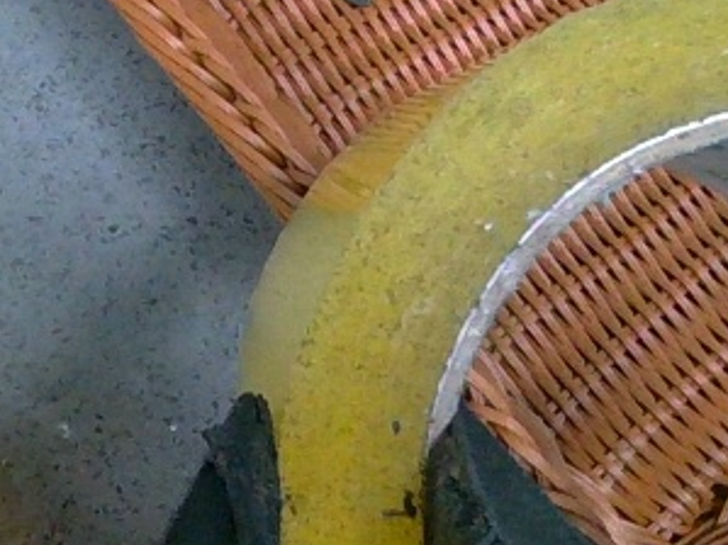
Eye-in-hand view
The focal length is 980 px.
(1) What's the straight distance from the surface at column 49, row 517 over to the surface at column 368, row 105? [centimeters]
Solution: That's roughly 15.5 cm.
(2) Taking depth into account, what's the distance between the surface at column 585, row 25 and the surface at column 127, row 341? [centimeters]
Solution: I'd say 21.0 cm.
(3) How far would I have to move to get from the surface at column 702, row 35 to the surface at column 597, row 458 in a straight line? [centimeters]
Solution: Estimated: 19.9 cm.
